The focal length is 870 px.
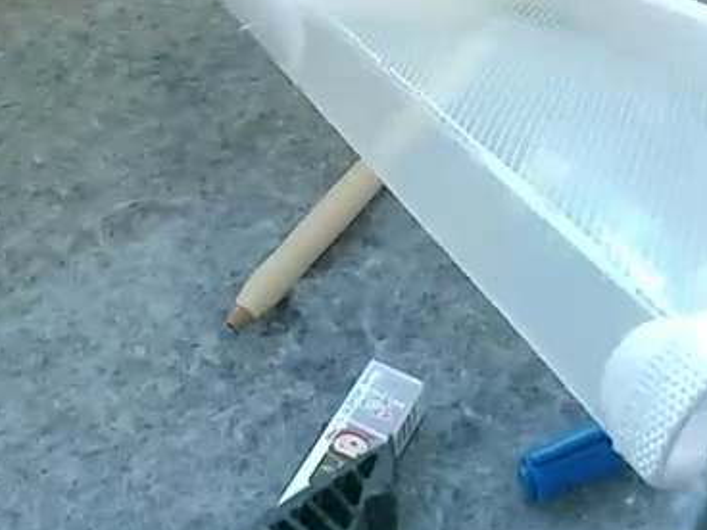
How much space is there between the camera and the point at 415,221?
0.880ft

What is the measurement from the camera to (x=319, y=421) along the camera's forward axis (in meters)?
0.228

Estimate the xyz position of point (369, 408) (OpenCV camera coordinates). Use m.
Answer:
(0.004, 0.035, 0.213)

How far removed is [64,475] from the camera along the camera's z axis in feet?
0.743

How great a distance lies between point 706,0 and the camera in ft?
1.043

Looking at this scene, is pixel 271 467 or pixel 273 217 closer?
pixel 271 467

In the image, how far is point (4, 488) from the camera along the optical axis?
22.6 cm

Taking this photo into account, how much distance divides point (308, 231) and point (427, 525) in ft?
0.316

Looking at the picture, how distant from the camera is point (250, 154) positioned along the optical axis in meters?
0.295

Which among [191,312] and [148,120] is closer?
[191,312]

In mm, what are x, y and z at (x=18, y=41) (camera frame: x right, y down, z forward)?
(-126, -84, 348)

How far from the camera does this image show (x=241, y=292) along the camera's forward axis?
0.827 feet

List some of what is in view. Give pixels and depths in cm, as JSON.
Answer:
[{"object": "small white box", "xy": [364, 431], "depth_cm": 20.9}]

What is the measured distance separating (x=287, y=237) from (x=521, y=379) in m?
0.082

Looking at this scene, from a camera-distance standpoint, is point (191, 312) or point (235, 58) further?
point (235, 58)

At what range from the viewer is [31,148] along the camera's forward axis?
12.11 inches

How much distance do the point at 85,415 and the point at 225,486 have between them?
4.6 centimetres

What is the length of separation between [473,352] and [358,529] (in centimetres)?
13.0
